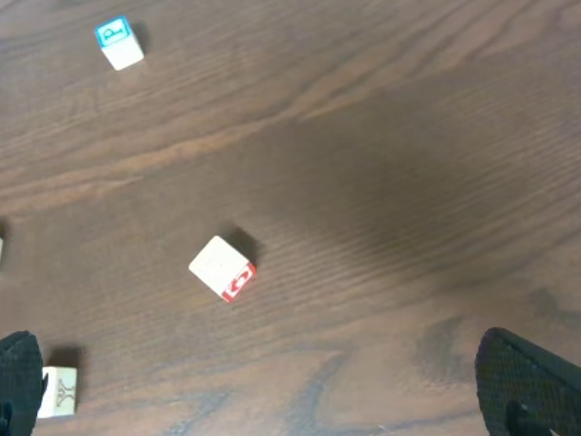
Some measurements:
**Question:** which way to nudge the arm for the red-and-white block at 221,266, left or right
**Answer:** left

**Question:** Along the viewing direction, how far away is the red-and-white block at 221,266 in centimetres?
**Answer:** 30.0

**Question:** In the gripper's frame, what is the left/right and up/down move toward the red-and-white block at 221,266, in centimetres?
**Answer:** left 2.2; down 9.3

